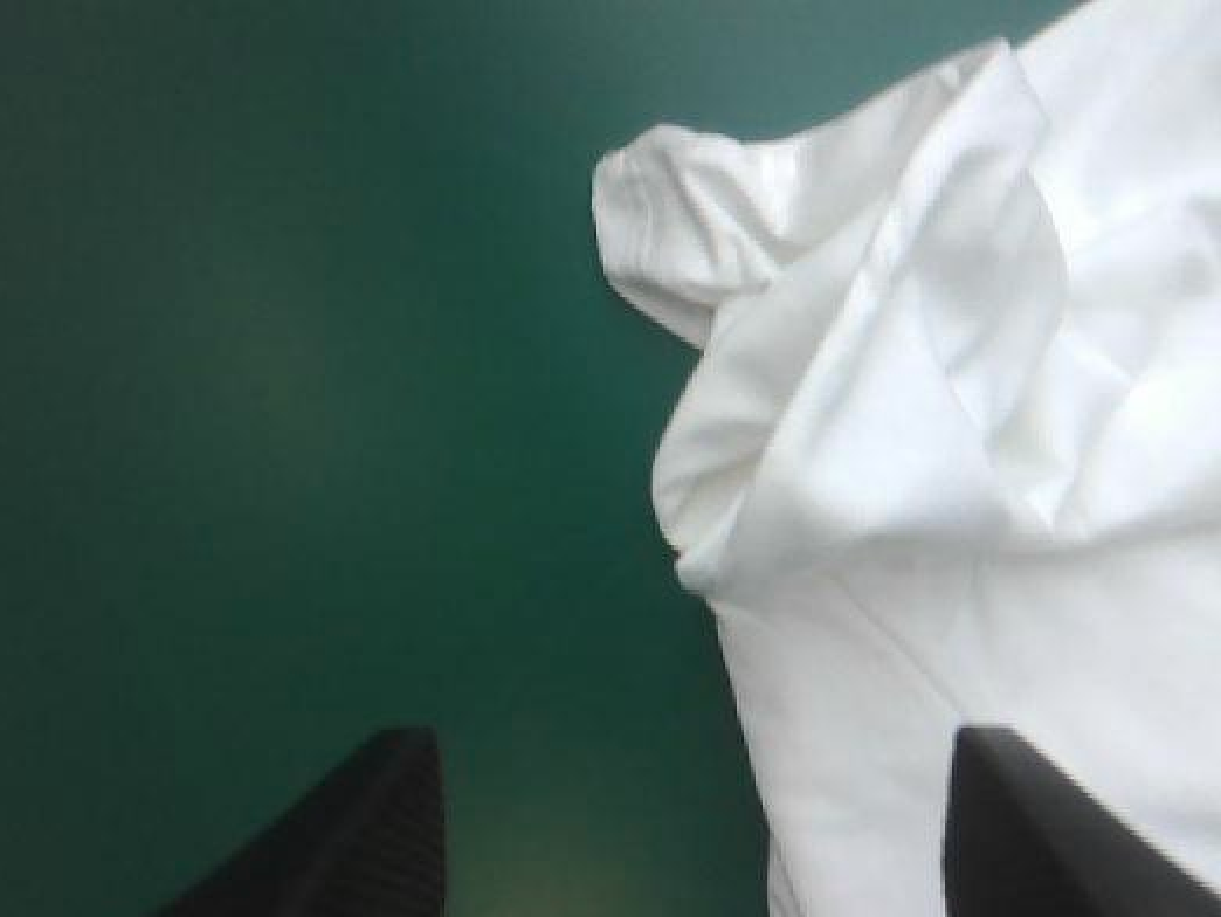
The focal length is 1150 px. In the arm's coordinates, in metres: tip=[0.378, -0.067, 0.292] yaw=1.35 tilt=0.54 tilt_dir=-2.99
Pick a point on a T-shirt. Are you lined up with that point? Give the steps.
T-shirt: at (1121, 471)
Spot straight below the gripper: (860, 708)
Gap right in the picture ≈ 0.073 m
Gap up in the picture ≈ 0.062 m
Picture right, in the arm's axes = (cos(yaw), sin(yaw)) = (cos(1.35), sin(1.35)) = (0.219, 0.976)
Picture up, in the arm's axes = (-sin(yaw), cos(yaw)) = (-0.976, 0.219)
Move = gap right * picture right + gap up * picture up = 0.073 * (0.219, 0.976) + 0.062 * (-0.976, 0.219) = (-0.045, 0.085) m
Goal = tip + move = (0.378, -0.067) + (-0.045, 0.085) = (0.333, 0.018) m
Length of the move = sqrt((-0.045)^2 + 0.085^2) = 0.096 m
Lined up (within 0.02 m)? 0.096 >= 0.02, so no
